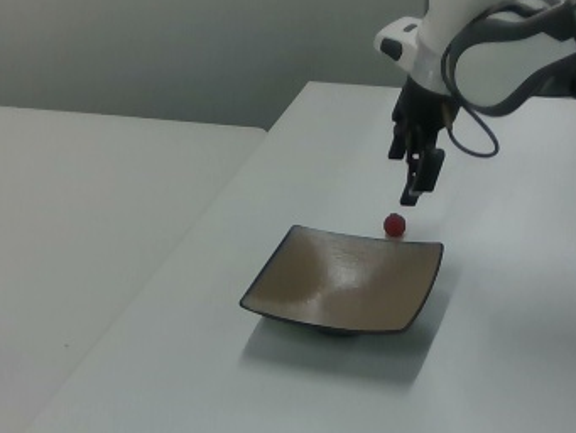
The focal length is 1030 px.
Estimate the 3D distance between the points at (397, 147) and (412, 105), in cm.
13.9
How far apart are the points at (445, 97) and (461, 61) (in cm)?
17.3
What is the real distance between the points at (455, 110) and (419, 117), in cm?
4.4
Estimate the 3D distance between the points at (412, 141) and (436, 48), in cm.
14.1
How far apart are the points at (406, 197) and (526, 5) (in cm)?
30.8
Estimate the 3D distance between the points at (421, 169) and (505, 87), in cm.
22.2
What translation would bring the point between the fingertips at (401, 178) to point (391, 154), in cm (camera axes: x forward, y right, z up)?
2.3, -1.1, 3.6
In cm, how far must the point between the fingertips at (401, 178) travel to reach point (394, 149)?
4.5
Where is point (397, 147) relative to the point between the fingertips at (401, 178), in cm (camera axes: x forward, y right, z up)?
1.4, -0.3, 4.4
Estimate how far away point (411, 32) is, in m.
1.236
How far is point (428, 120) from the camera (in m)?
1.268
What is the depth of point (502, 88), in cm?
107.5
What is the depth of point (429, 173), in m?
1.289
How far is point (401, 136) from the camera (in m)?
1.387
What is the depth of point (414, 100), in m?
1.259
